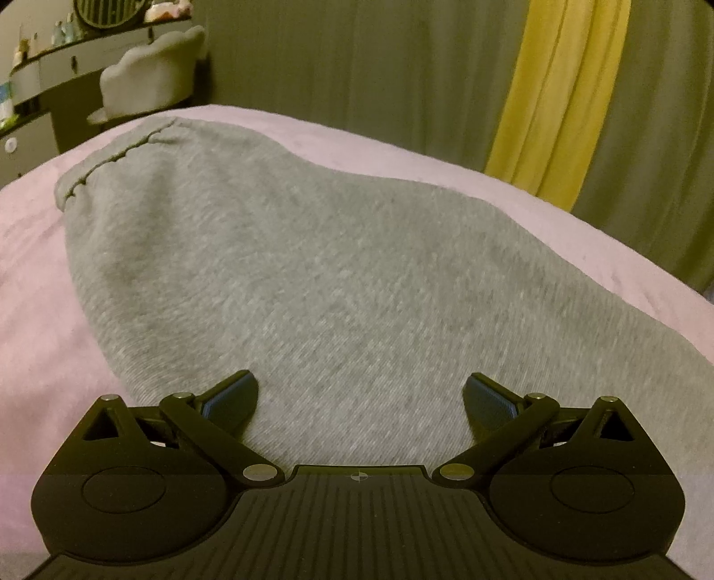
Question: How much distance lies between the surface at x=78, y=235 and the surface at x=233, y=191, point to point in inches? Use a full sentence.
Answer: The real-world distance between the surface at x=78, y=235 and the surface at x=233, y=191 is approximately 4.7 inches.

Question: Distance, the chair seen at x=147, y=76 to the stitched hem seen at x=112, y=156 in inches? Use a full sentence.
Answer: Going straight from the chair seen at x=147, y=76 to the stitched hem seen at x=112, y=156 covers 43.7 inches.

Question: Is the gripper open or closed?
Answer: The gripper is open, with a wide gap between its fingers.

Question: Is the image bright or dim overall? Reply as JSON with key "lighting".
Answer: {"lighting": "bright"}

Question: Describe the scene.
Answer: A grey piece of fabric lies spread over a pink cloth-covered surface, with a black gripper in front of it. Behind are olive-coloured curtains with a yellow panel. At the upper left, a pale chair with a scalloped back stands by a dressing table with a round mirror and bottles.

